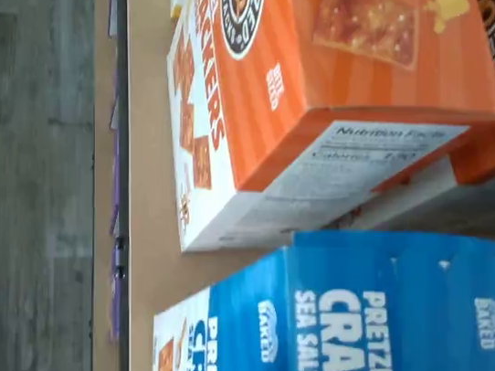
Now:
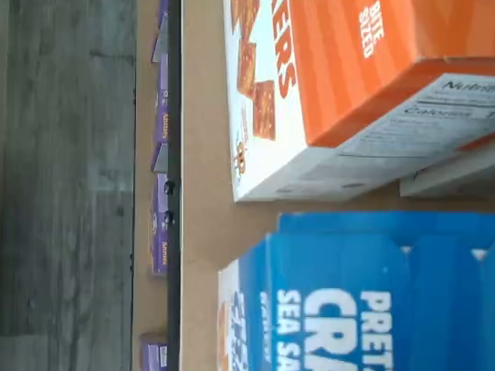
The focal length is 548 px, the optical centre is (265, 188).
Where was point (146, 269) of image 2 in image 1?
[105, 334]
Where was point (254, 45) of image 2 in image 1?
[192, 105]
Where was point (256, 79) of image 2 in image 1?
[194, 136]
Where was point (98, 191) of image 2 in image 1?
[56, 257]
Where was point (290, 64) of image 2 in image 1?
[220, 119]
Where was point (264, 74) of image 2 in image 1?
[200, 131]
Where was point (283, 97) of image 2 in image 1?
[216, 149]
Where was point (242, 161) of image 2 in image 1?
[186, 212]
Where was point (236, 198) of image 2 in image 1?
[182, 249]
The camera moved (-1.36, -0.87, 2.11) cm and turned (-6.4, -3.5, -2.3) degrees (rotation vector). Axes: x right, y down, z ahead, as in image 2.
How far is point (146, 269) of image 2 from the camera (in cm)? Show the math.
Match in image 1: (105, 334)
Lens distortion: small
Without the rotation = (105, 334) rotated by (6.4, 3.5, 2.3) degrees = (140, 263)
Shift in x = 140 - 146 = -6 px, too small to triangulate
Depth by eye: about 92.8 cm
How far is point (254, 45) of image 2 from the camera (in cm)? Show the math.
Match in image 1: (192, 105)
Lens distortion: small
Without the rotation = (192, 105) rotated by (6.4, 3.5, 2.3) degrees = (229, 39)
Shift in x = 229 - 254 = -25 px
Pixels from centre = 229 - 265 = -36 px
Depth = (focal length * move right - pixels from centre * move ahead) / shift = (548 * (-1.36) - (-36) * 2.11) / (-25) = (-745.28 - (-75.96)) / (-25) = -669.32 / (-25) = 26.8 cm
